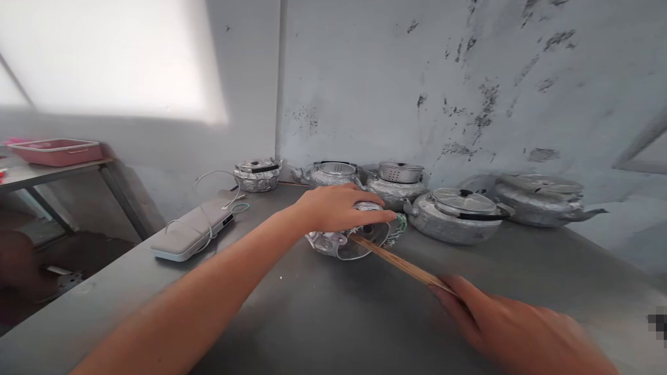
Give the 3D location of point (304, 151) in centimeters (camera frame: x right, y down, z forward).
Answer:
(-9.8, -15.6, 66.1)

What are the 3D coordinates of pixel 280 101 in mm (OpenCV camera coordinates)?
(-152, -326, 556)

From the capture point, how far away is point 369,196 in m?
0.331

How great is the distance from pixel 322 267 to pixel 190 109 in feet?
2.461

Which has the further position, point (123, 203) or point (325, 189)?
point (123, 203)

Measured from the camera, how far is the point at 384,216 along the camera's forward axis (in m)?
0.276

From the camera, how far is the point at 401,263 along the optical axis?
298 millimetres

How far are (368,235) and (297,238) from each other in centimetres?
20.8

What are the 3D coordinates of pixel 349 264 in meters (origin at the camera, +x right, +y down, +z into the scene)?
(0.025, 0.177, 0.365)

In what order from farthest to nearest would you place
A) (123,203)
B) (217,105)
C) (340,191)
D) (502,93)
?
(123,203) → (217,105) → (502,93) → (340,191)

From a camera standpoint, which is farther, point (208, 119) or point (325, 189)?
point (208, 119)

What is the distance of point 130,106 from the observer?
0.627m

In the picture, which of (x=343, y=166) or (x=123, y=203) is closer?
(x=343, y=166)

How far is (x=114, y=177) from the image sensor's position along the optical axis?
864 mm

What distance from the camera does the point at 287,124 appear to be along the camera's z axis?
60.7cm

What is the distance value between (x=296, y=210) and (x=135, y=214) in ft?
4.655

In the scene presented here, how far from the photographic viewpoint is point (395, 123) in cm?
57.5

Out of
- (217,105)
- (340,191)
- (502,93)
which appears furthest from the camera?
(217,105)

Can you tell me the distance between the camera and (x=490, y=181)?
657mm

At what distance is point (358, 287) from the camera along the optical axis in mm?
317

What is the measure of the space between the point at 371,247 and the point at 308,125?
47.8 centimetres

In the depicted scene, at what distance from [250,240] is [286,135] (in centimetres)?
51.8

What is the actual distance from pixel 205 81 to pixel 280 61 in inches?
9.80
